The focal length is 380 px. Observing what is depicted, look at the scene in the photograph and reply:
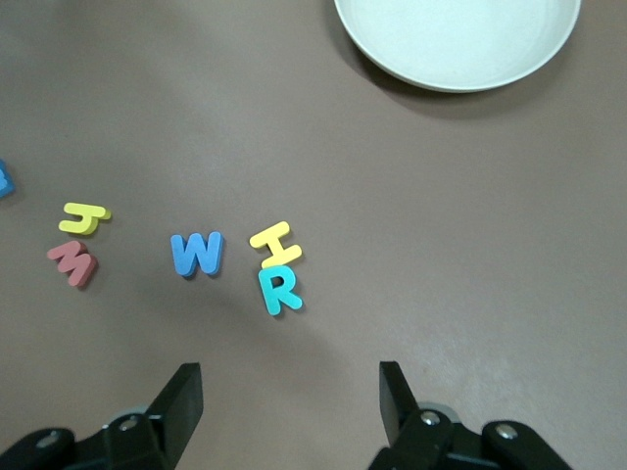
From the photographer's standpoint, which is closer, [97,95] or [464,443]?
[464,443]

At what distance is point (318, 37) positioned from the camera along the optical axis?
0.327 metres

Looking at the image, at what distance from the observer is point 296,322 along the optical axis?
0.911 feet

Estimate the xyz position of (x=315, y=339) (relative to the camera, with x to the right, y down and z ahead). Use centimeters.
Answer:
(0.0, 7.5, 27.5)

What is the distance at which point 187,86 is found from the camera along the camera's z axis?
32.1 centimetres

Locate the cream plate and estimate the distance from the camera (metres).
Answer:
(460, 39), 0.319 metres

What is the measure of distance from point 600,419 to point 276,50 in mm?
373

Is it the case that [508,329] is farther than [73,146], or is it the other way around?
[73,146]

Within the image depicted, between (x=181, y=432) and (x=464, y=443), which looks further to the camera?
(x=181, y=432)

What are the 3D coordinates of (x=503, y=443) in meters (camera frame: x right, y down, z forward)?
(0.048, 0.053, 0.096)

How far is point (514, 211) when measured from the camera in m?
0.292

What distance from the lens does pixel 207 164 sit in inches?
12.03

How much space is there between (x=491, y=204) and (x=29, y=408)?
37.2cm

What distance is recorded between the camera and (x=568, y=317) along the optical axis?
0.274 meters

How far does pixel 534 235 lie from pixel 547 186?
4.2cm

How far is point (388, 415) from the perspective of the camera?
0.132m

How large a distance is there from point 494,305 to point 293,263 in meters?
0.151

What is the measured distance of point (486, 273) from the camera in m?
0.282
